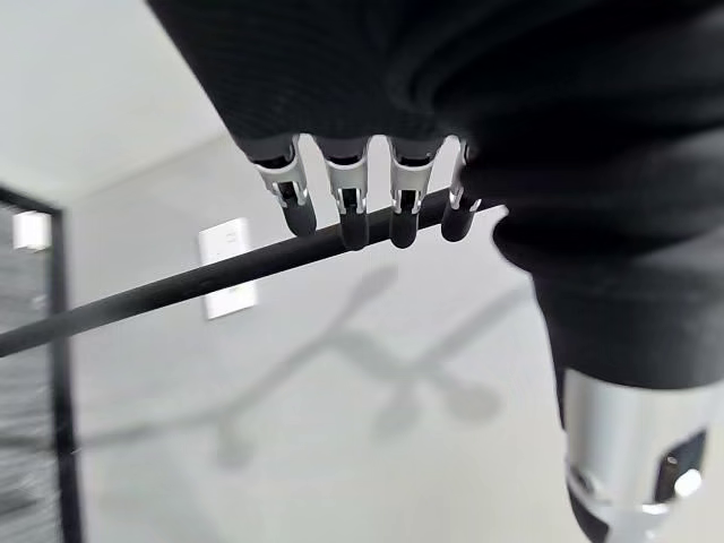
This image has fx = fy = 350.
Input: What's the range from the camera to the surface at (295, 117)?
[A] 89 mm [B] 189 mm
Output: [A]
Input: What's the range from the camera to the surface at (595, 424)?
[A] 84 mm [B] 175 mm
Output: [A]
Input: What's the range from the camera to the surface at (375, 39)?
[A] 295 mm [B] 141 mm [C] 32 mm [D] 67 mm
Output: [D]
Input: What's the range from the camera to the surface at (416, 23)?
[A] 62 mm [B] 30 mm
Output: [A]
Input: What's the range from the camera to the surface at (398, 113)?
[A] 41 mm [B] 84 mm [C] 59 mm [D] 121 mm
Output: [B]
